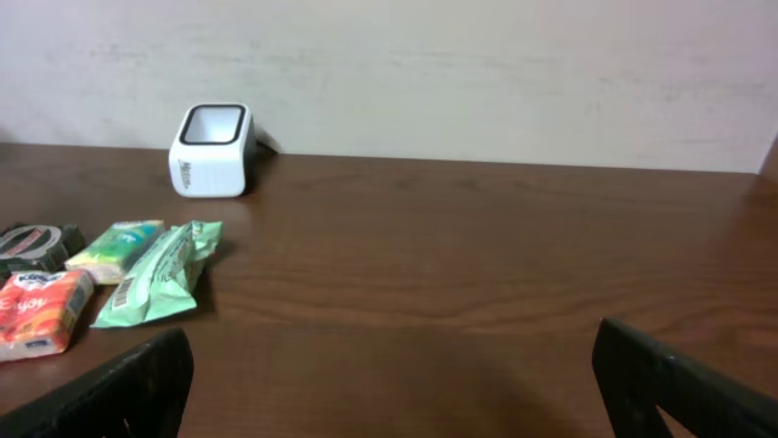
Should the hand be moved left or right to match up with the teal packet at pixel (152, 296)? left
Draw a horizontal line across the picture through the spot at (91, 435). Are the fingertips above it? yes
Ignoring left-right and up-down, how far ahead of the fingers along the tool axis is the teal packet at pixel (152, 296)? 17.3 cm
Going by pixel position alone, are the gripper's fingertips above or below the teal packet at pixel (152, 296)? below
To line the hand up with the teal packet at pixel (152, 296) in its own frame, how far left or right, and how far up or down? 17.8 cm to the left / 10.7 cm down
